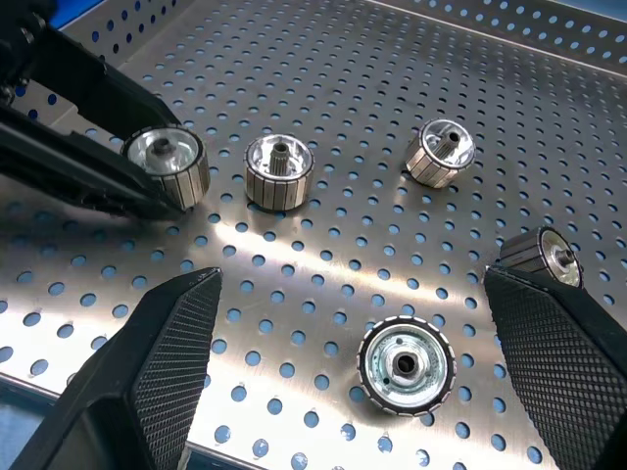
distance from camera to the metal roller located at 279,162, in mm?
204 mm
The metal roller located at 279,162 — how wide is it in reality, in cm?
3 cm
